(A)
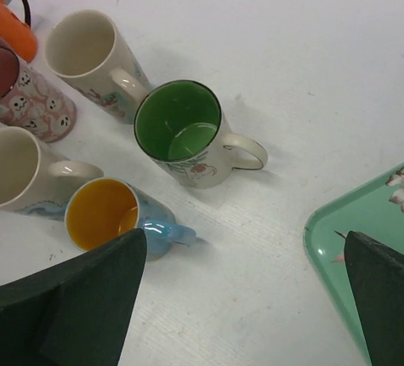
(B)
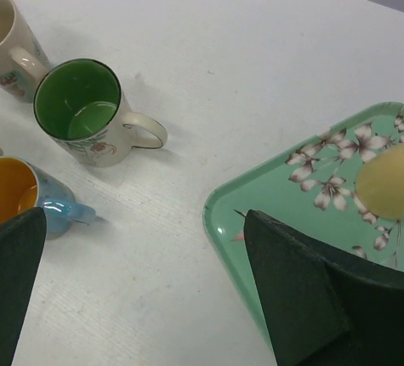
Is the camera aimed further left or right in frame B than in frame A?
right
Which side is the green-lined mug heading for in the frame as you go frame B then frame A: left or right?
right
